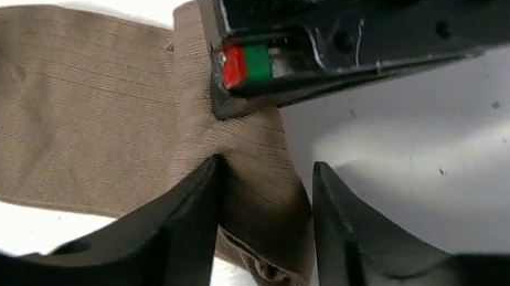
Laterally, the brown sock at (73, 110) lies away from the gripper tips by 8 centimeters left.
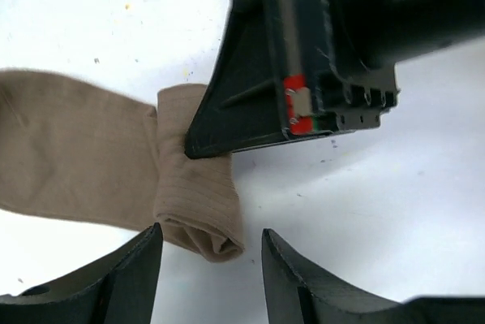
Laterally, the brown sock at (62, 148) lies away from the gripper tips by 9 centimeters left.
